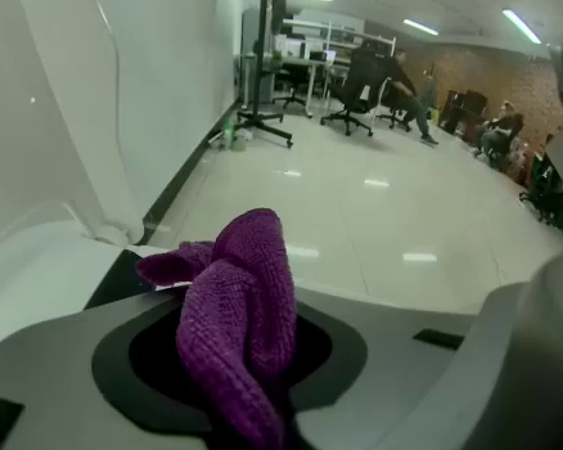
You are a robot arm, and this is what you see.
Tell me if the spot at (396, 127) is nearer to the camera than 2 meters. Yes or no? No.
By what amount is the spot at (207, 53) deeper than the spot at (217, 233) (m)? 0.13 meters.
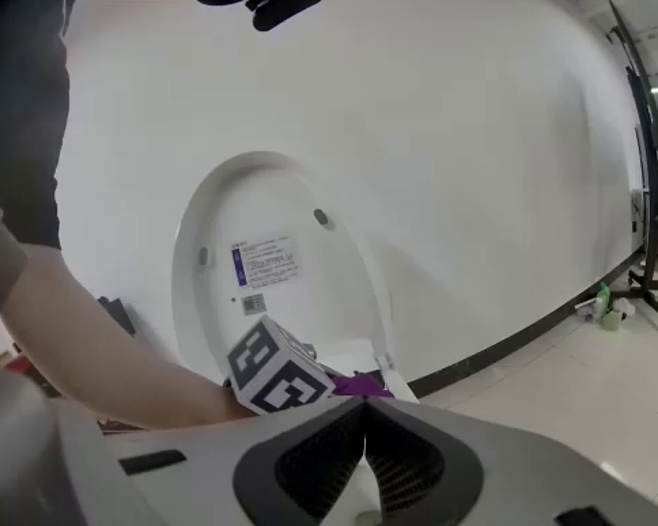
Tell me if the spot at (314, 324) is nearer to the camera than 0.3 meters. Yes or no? No.
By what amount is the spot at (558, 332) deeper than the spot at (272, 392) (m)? 0.53 meters.
